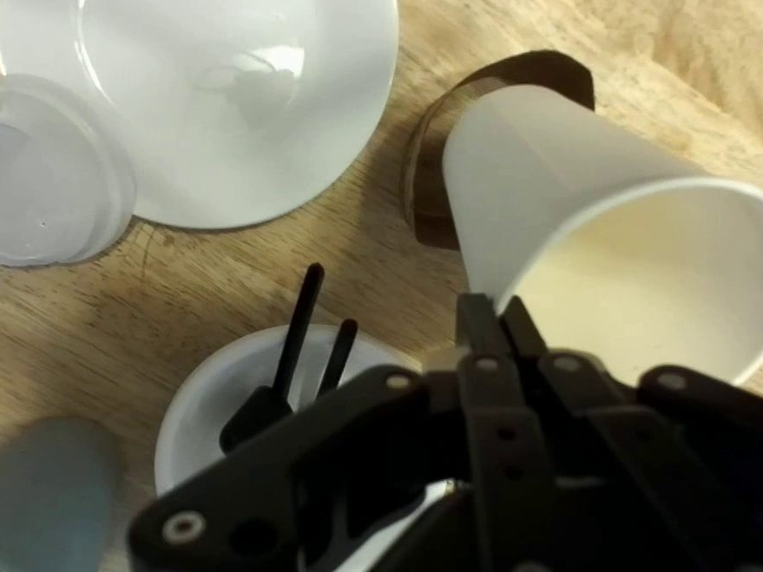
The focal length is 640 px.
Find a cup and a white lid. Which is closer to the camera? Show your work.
Cup: at (648, 253), depth ≈ 22.3 cm
White lid: at (23, 162), depth ≈ 26.4 cm
Comparison: 22.3 < 26.4
Closer to the camera: cup
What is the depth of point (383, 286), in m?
0.328
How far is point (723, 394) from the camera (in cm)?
11.6
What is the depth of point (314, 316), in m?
0.328
